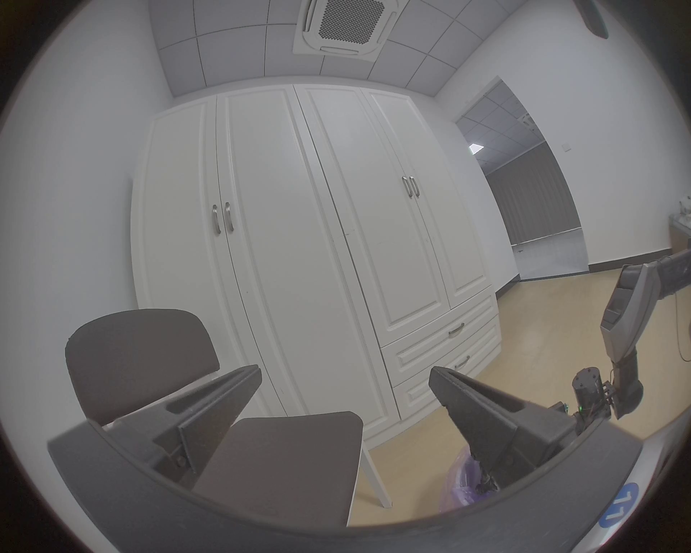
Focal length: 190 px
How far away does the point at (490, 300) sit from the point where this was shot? Somewhere near 88.9 centimetres.
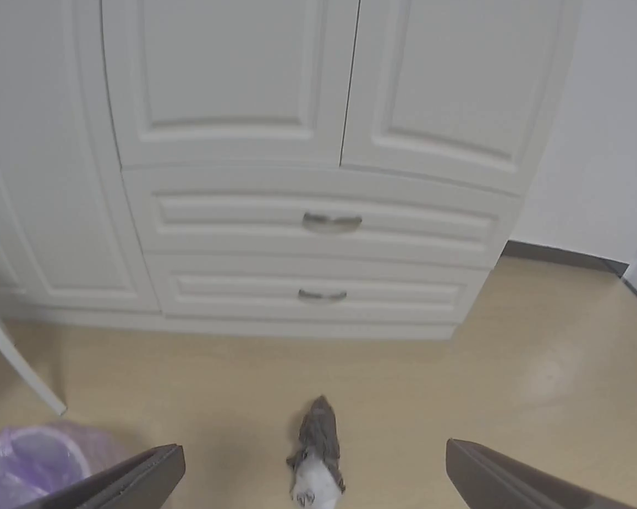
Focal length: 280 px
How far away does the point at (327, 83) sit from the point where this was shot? Somewhere near 42.2 centimetres.
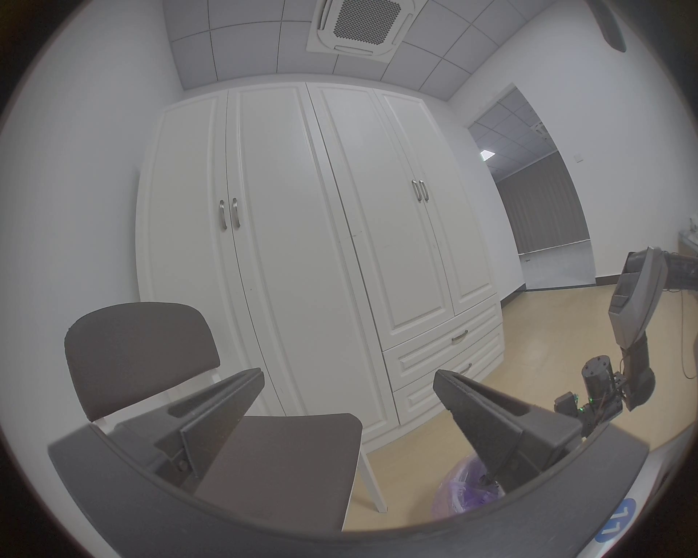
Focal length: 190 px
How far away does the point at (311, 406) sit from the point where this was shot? Somewhere near 57.5 centimetres.
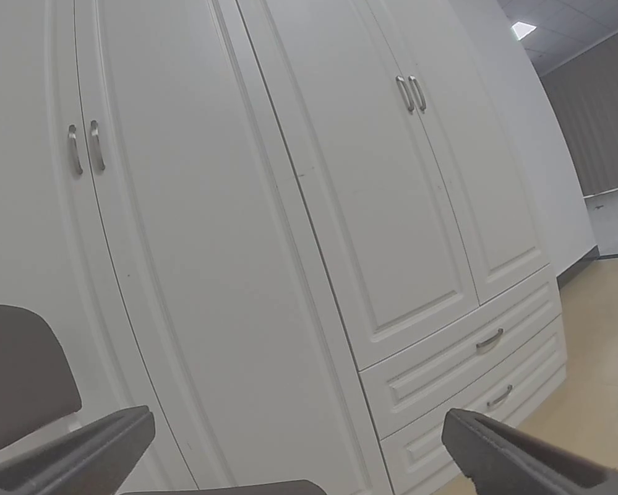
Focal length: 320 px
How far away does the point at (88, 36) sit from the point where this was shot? Somewhere near 55.6 centimetres.
